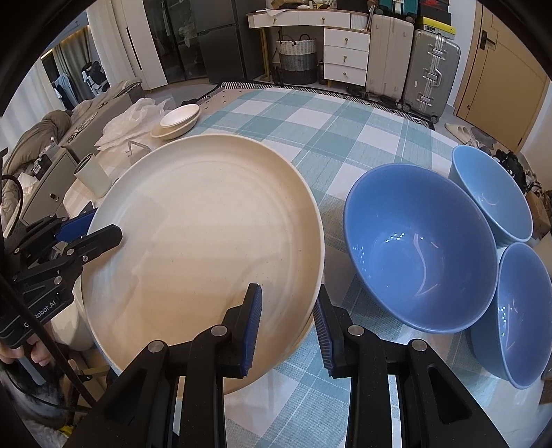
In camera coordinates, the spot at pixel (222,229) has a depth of 15 cm.
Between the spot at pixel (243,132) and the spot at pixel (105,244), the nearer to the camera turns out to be the spot at pixel (105,244).
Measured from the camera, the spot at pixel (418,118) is 137 cm away.
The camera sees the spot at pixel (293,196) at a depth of 14 cm.
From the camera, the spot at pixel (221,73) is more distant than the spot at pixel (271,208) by 184 cm.
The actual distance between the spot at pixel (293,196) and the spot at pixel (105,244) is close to 15 cm.
